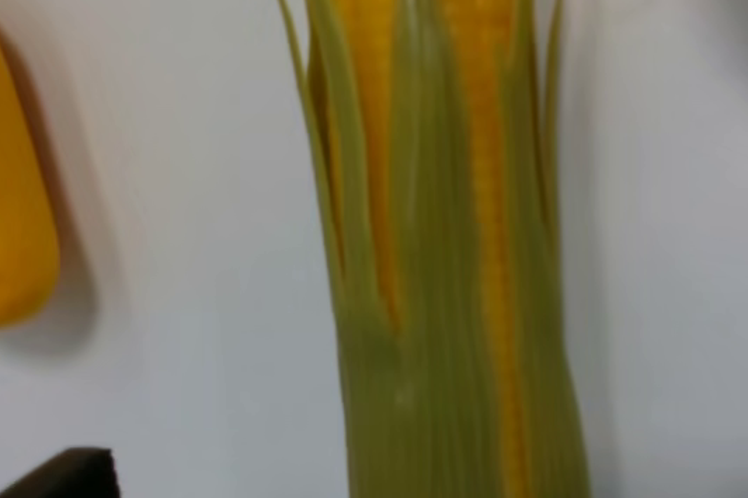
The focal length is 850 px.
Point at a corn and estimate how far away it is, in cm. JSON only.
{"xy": [434, 153], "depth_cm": 13.9}
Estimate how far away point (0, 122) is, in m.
0.21
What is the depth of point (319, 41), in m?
0.15
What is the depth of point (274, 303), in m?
0.20
